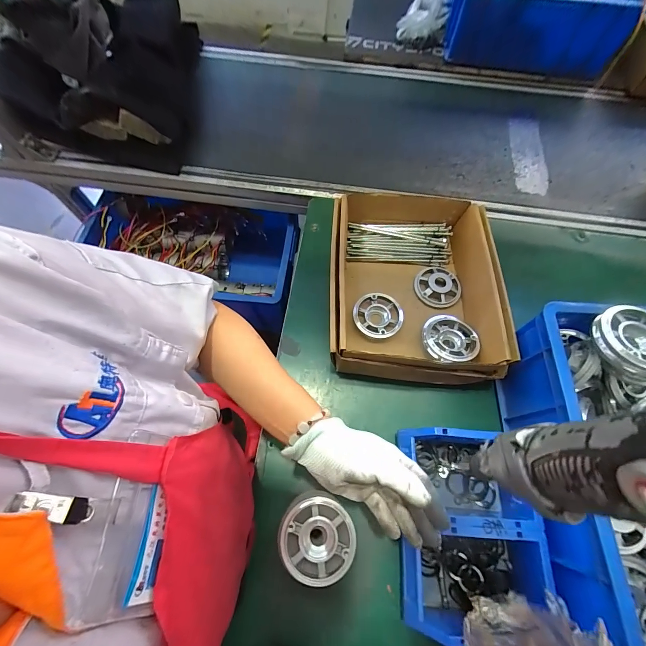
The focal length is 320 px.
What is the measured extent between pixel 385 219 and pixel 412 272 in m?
0.115

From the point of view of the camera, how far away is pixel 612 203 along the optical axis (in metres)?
0.673

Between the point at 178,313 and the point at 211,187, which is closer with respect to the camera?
the point at 178,313

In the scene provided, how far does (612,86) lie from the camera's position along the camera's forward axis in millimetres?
806

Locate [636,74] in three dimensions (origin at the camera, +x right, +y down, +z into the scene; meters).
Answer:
(0.769, -0.608, 0.774)

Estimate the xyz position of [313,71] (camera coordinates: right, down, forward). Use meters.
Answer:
(-0.025, -0.689, 0.867)

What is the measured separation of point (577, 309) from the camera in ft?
1.305

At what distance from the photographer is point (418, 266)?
22.64 inches

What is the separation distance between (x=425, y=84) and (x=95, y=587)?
1.171m

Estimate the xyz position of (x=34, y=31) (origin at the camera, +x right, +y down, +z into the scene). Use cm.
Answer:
(-57.4, -57.9, 62.8)

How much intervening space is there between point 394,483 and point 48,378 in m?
0.271

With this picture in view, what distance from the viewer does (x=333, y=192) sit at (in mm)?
665

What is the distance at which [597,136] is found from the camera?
78.3cm

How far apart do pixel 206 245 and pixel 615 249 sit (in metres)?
0.918

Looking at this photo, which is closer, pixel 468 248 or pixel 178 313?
pixel 178 313

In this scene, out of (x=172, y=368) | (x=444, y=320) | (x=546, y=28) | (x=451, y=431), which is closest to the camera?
(x=172, y=368)

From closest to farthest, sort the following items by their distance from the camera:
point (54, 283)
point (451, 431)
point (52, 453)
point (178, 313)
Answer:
1. point (52, 453)
2. point (54, 283)
3. point (178, 313)
4. point (451, 431)

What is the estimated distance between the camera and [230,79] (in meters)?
0.867

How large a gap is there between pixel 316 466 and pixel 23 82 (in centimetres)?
95.5

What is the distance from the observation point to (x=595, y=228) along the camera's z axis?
0.642m

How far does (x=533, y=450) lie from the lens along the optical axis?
6.28 inches

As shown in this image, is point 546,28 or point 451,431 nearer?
point 451,431

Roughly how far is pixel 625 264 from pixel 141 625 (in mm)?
863
